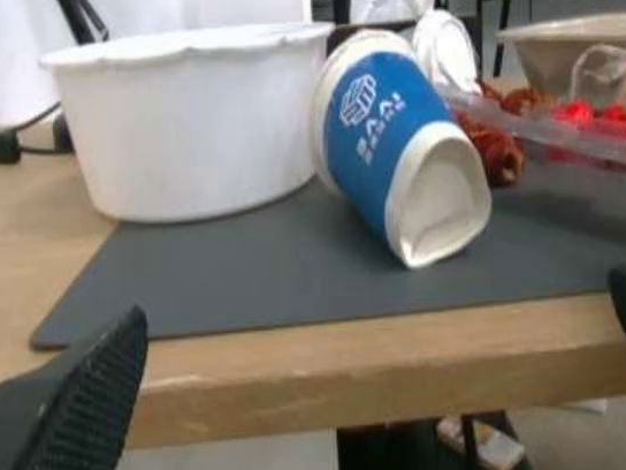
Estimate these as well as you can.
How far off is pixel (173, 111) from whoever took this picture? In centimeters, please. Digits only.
35.1

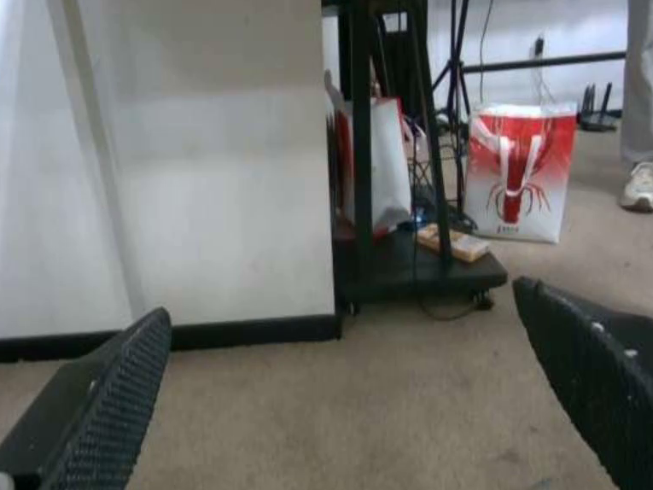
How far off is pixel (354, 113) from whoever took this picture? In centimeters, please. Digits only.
93.9

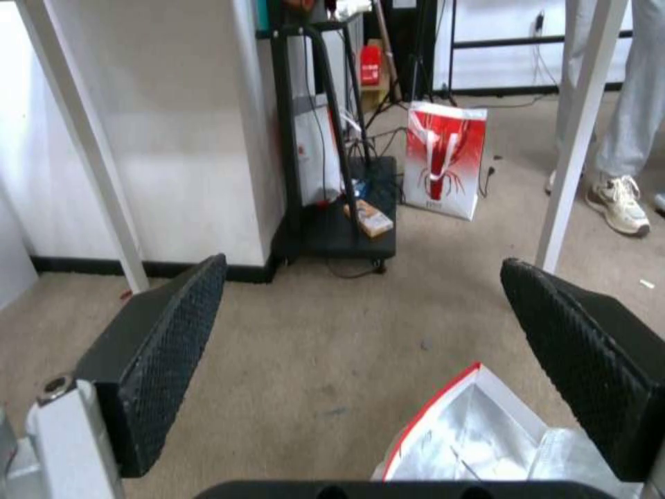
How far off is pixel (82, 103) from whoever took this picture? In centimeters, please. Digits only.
93.3

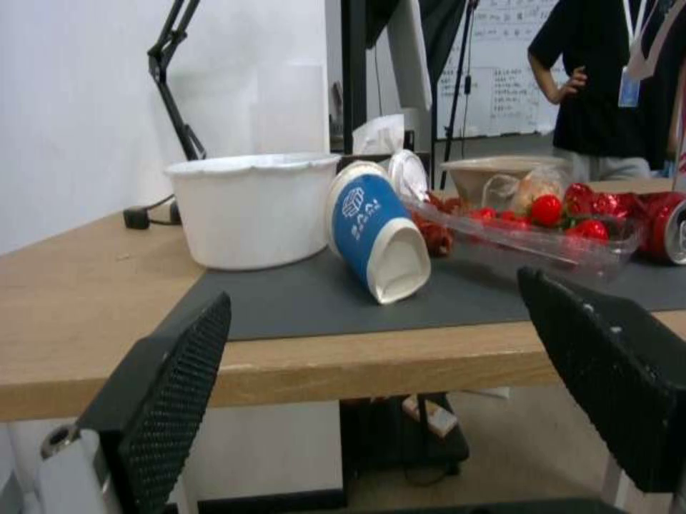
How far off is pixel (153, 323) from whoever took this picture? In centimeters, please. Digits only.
29.1

